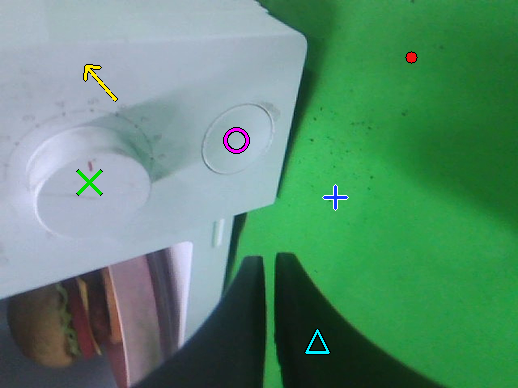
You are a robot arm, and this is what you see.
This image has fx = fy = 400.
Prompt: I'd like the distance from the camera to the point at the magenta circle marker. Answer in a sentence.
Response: Its depth is about 16.9 cm.

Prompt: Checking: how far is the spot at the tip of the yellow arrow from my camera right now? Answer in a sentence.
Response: It's 12.2 cm away.

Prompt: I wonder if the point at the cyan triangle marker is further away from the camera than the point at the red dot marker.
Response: no

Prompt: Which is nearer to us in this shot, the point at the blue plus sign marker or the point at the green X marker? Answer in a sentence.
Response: The point at the green X marker is closer to the camera.

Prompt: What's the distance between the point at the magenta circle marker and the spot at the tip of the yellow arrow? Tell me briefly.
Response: Around 6.5 cm.

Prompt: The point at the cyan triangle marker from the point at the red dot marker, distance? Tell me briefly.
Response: Around 11.2 cm, point to point.

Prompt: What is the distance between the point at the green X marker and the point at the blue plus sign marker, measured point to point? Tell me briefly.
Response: Roughly 11.2 cm.

